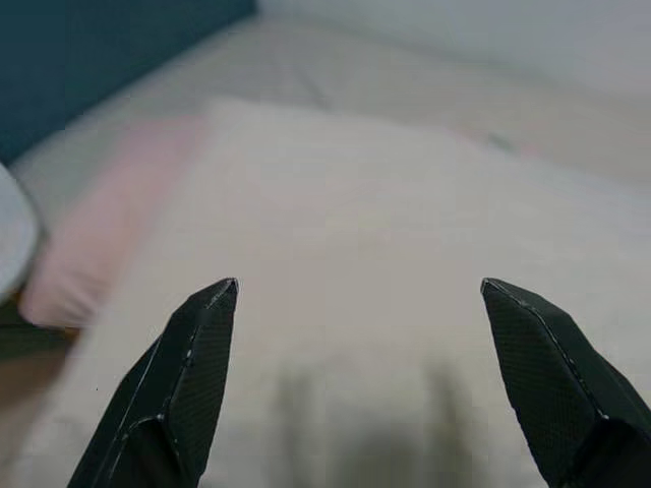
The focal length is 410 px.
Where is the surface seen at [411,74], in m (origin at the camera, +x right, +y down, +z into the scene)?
(0.178, -0.353, 0.865)

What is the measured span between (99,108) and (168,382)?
3.578 ft

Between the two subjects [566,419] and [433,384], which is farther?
[433,384]

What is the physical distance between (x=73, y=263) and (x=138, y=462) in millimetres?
520

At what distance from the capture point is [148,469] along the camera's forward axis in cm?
6.7

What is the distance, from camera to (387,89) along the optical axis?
0.842 meters

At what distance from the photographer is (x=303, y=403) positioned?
194mm

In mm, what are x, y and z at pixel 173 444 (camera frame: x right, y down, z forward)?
(-26, 34, 69)

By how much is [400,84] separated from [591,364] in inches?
33.68

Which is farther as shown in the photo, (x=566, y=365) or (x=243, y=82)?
(x=243, y=82)

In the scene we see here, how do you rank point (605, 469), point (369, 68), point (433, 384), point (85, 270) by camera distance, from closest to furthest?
1. point (605, 469)
2. point (433, 384)
3. point (85, 270)
4. point (369, 68)

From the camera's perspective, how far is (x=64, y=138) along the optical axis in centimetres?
92.1

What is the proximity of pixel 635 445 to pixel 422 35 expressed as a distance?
999 millimetres

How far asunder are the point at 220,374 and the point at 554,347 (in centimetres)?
7.1

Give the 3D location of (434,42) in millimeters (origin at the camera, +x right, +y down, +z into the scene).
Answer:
(240, -447, 914)

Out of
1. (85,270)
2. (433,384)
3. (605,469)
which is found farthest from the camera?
(85,270)

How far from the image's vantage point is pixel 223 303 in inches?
3.97

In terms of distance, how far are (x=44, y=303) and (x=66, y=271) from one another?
0.073m

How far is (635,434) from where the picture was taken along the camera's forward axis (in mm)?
66

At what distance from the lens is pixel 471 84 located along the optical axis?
84.0 centimetres

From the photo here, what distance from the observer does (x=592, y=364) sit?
74mm

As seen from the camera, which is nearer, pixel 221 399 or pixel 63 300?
pixel 221 399

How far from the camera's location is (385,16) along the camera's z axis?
93.9 cm
